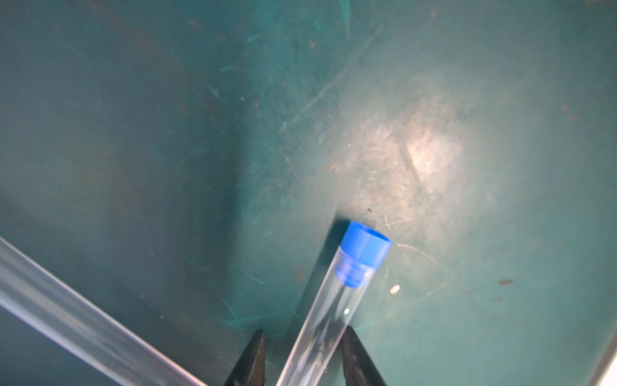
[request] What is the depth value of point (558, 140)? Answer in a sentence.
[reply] The estimated depth of point (558, 140) from the camera is 0.078 meters.
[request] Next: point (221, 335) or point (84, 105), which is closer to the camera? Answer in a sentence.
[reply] For point (221, 335) versus point (84, 105), closer to the camera is point (84, 105).
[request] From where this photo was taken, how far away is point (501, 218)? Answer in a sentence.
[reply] Point (501, 218) lies at roughly 0.084 meters from the camera.
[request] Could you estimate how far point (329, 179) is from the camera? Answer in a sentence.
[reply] The estimated depth of point (329, 179) from the camera is 0.081 meters.
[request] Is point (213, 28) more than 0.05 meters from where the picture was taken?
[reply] Yes.
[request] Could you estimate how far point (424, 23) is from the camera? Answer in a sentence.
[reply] The range from the camera to point (424, 23) is 0.070 meters.
